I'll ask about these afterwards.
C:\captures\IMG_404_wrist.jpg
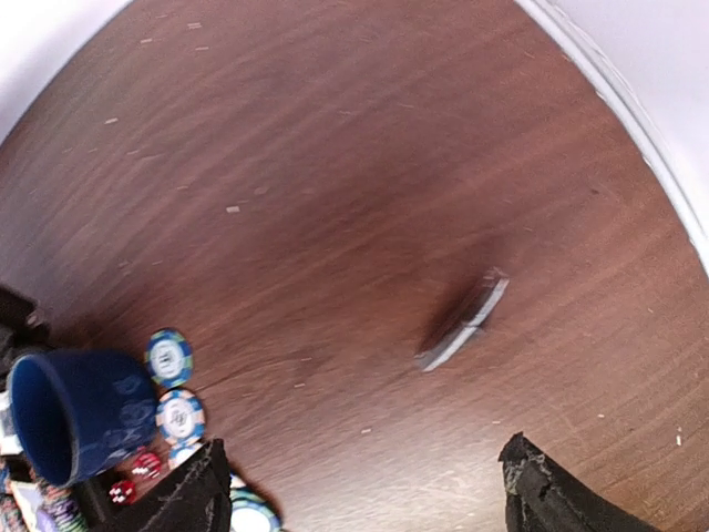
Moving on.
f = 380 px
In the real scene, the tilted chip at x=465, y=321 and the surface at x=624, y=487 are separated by 159 millimetres, point to point.
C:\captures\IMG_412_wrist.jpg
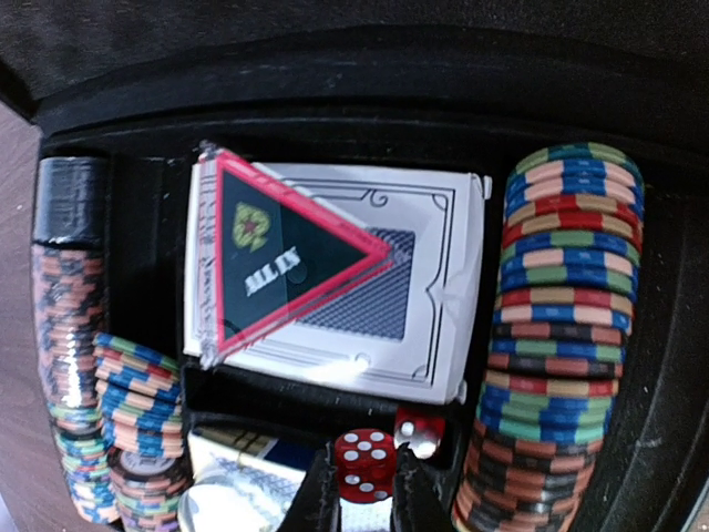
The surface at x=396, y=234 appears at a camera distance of 95 millimetres.
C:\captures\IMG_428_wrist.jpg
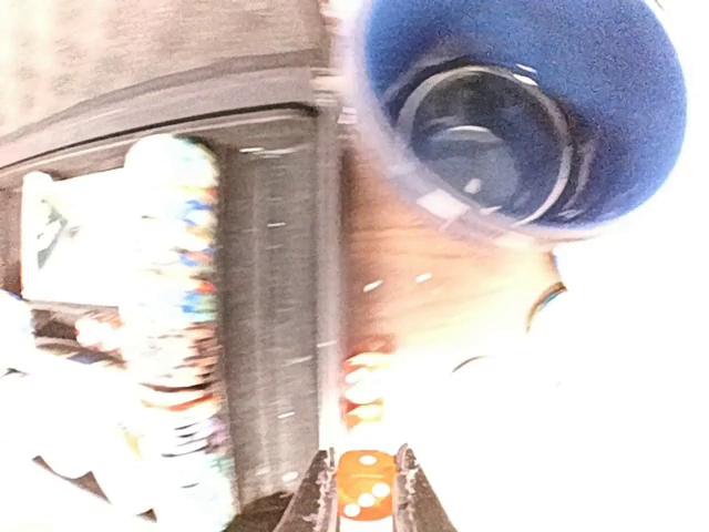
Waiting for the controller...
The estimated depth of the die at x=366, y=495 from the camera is 68 millimetres.
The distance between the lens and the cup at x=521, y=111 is 138 millimetres.
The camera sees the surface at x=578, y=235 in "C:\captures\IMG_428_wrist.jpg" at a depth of 70 millimetres.
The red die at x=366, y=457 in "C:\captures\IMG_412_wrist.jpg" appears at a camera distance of 83 millimetres.
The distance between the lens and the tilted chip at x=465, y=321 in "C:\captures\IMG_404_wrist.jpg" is 201 millimetres.
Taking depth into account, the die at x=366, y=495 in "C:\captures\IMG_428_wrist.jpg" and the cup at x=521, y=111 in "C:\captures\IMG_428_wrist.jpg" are 147 millimetres apart.
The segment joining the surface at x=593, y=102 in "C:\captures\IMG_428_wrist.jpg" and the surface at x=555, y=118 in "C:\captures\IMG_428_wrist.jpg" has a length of 24 millimetres.
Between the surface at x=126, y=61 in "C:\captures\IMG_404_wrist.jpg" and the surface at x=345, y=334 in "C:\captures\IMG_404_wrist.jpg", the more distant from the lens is the surface at x=126, y=61 in "C:\captures\IMG_404_wrist.jpg".
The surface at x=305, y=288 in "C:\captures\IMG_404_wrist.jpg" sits 221 millimetres from the camera.
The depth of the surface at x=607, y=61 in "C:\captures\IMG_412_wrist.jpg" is 71 millimetres.
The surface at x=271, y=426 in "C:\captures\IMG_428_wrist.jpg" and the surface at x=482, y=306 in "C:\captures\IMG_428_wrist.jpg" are 106 millimetres apart.
